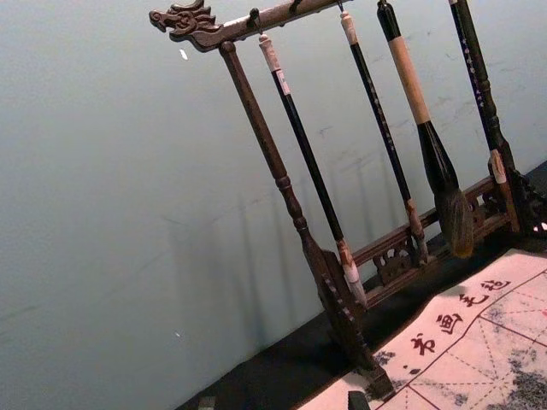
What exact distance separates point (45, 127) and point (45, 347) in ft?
0.725

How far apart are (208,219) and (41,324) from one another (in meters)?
0.197

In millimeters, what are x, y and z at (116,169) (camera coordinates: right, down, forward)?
(-161, -31, 342)

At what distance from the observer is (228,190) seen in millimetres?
379

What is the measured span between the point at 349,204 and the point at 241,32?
0.251m

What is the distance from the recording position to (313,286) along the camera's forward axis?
41.7 centimetres

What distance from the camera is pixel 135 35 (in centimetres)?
33.4

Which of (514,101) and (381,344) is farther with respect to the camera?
(514,101)

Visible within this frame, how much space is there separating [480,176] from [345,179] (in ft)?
0.722

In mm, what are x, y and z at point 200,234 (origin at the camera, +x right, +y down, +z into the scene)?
(-83, 38, 374)

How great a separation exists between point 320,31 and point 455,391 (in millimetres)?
370

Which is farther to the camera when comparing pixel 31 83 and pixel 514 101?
pixel 514 101

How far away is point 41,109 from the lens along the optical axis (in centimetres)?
31.7

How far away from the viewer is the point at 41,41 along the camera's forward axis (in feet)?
1.024

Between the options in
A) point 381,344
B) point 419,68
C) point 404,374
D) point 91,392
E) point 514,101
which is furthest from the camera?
point 514,101

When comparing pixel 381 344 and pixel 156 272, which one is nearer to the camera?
pixel 381 344

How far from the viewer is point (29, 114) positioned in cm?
31.4

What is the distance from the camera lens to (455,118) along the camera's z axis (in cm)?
46.5

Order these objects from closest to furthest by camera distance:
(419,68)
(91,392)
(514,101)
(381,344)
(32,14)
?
(381,344), (32,14), (91,392), (419,68), (514,101)

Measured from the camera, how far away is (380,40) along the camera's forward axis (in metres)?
0.415

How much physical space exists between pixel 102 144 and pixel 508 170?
0.391 meters

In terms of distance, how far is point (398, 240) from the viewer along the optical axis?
30.0 cm

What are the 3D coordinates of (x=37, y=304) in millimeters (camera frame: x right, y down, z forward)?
(-238, 105, 333)
